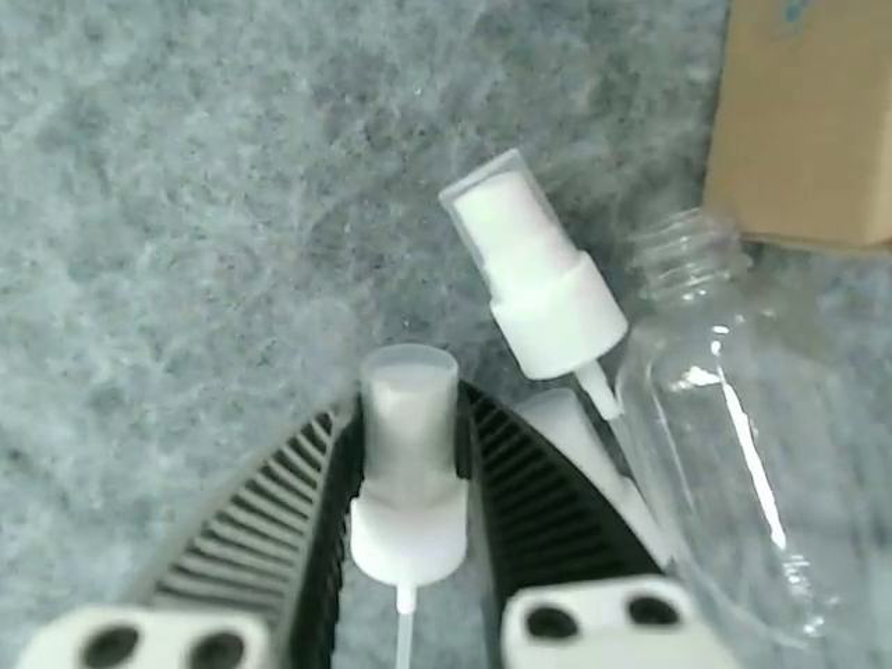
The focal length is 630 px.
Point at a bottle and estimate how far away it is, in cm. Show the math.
Position in the image: (729, 390)
Endpoints: (633, 472), (835, 426)
Apparent size = sqrt((835 - 633)^2 + (472 - 426)^2) = 207 px
Physical size ≈ 4.7 cm
Distance from the camera = focal length * physical size / apparent size = 630 * 4.7 / 207 = 14.3 cm
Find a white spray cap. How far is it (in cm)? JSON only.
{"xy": [559, 317], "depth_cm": 11.8}
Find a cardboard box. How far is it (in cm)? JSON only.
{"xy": [800, 156], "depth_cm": 9.8}
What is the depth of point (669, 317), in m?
0.14
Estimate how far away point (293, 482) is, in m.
0.10
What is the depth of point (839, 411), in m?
0.14
